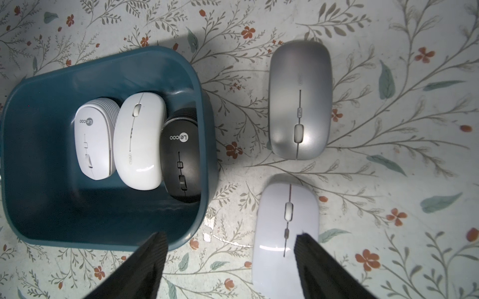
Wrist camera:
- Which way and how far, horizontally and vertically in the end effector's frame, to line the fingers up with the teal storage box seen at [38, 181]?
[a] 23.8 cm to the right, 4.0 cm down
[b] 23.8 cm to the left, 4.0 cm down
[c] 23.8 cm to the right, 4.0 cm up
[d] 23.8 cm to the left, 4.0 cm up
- b
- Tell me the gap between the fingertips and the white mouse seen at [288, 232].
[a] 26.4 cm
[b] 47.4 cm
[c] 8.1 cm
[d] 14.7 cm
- c
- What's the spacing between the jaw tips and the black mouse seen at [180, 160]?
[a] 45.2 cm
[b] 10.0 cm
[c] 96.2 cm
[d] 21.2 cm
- b
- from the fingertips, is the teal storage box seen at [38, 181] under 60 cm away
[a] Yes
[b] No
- a
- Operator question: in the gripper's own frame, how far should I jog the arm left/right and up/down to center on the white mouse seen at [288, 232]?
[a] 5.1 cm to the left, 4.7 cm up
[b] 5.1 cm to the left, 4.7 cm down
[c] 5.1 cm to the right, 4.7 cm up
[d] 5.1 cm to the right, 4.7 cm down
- d
